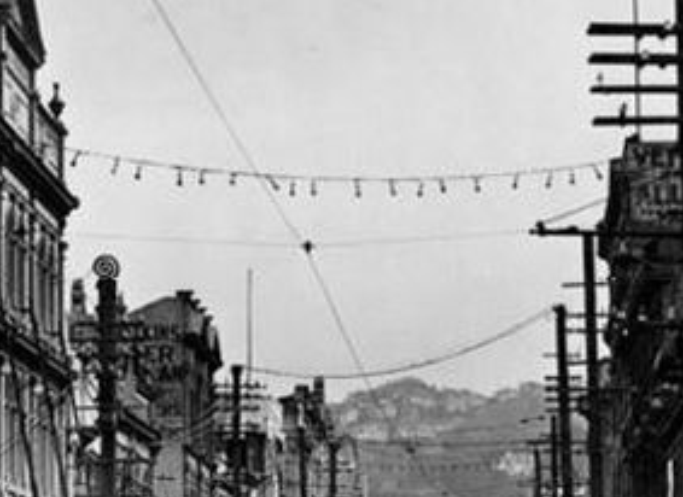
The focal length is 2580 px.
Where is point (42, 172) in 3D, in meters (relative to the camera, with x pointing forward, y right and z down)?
(67.91, -7.88, -2.00)

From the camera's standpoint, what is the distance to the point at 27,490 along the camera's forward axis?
66.6 m

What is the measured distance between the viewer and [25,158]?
214 feet

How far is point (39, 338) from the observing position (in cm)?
6823

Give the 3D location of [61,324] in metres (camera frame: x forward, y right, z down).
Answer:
(72.92, -7.92, 2.15)

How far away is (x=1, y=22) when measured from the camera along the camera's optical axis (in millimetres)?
63004

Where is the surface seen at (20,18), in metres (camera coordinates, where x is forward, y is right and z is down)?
(65.95, -8.21, -5.89)

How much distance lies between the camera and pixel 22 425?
207ft

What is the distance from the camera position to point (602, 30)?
31.8 m

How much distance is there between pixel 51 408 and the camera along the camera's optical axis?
220 feet

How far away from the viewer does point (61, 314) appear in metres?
73.0

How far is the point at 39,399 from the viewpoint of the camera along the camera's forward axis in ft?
225
